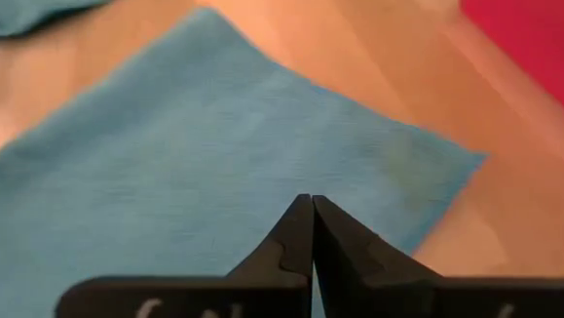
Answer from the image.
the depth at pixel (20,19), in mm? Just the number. 241
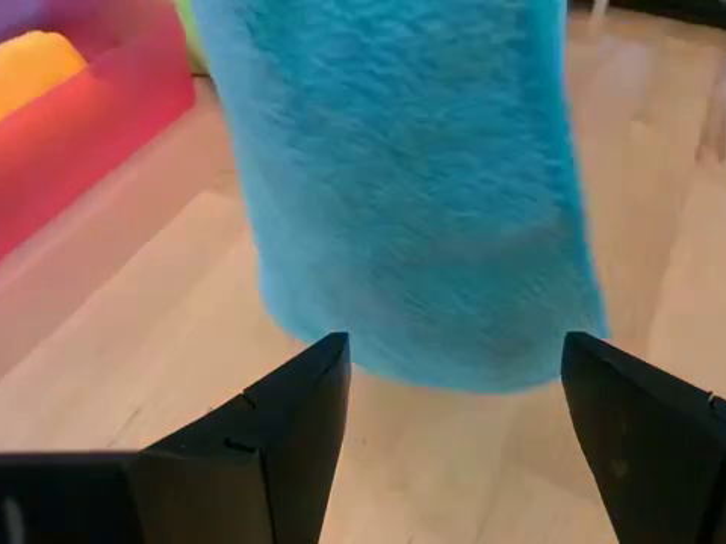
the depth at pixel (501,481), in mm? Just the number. 206
